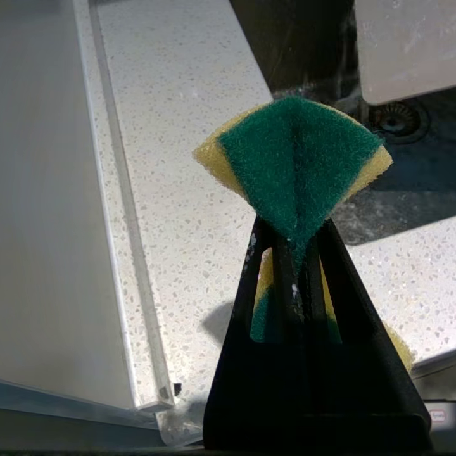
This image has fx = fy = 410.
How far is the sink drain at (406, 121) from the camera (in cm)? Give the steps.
Real size ≈ 9.8 cm
Endpoints: (372, 125), (428, 119)
Size in the image = √((428 − 372)² + (125 − 119)²) = 56 px
Distance = focal length × real size ÷ size in the image = 410 × 9.8 ÷ 56 = 71.8 cm
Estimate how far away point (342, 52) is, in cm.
68.5
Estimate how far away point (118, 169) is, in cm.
33.5
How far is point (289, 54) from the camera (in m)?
0.663
